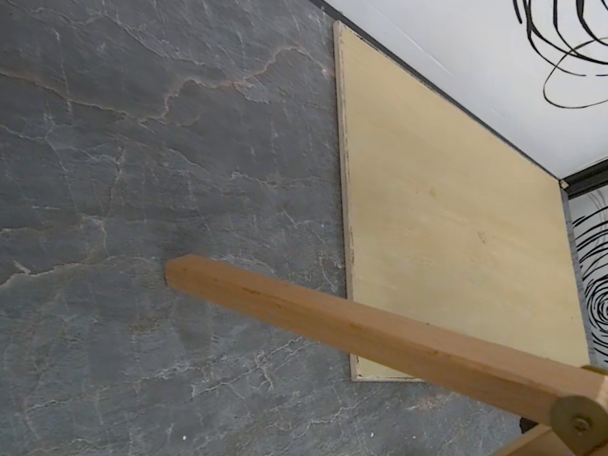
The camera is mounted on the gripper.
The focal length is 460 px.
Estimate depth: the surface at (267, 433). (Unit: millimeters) I'd estimate 277 millimeters.
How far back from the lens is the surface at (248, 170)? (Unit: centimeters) 33.5 centimeters from the camera.
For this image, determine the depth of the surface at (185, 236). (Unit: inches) Its depth is about 11.5 inches.
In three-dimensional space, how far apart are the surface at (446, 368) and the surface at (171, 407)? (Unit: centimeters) Roughly 16.0 centimeters in a straight line.
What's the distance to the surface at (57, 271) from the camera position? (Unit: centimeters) Roughly 24.9 centimeters.
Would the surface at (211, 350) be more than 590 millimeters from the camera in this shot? No.
